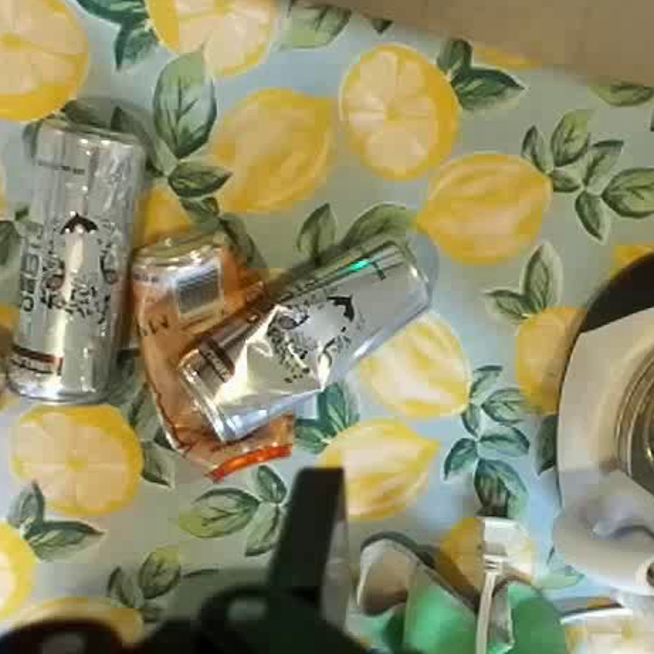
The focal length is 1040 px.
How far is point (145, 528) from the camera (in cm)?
66.6
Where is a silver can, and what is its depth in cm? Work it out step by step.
Pixel: (84, 159)
Edge pixels: (62, 402), (92, 128)
Size in pixels = sqrt((92 - 62)^2 + (402 - 128)^2) = 276 px
True size ≈ 15.3 cm
Depth = focal length * true size / size in pixels = 1040 * 15.3 / 276 = 57.7 cm
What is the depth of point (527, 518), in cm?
72.3
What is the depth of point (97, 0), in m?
0.600
